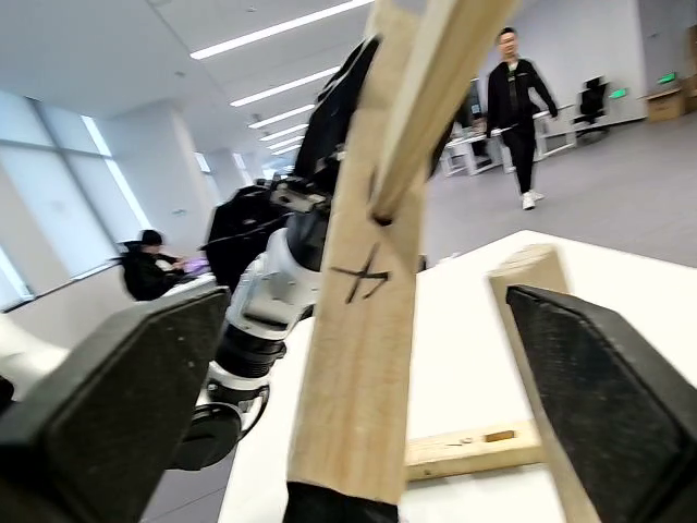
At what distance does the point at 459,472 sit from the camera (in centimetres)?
32.0

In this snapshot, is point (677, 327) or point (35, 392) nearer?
point (35, 392)

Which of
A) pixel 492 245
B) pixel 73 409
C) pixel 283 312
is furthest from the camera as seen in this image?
pixel 492 245

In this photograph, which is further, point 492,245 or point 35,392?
point 492,245

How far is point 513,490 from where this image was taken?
292mm

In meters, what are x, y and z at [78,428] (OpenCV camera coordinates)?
(-0.054, 0.029, 0.063)

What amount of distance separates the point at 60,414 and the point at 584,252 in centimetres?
75.8

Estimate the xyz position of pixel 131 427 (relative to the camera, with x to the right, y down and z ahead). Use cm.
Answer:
(-4.6, 3.0, 6.7)

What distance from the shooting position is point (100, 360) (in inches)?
2.56

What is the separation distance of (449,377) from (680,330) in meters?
0.27

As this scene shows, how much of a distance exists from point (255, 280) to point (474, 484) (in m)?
0.27

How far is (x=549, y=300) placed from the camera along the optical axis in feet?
0.25

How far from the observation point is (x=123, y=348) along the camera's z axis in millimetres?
66

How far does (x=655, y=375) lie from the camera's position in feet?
0.20

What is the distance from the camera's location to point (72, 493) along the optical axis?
0.212ft

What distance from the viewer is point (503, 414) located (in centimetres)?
36.9

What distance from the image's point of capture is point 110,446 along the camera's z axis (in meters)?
0.07

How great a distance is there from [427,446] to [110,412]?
0.33m

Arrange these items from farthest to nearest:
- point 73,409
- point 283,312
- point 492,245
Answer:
point 492,245 > point 283,312 > point 73,409

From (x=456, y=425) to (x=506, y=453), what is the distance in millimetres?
77

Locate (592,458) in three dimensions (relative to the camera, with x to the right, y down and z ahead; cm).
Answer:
(4.6, 3.6, 6.6)

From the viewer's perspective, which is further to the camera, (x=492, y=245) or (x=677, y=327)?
(x=492, y=245)
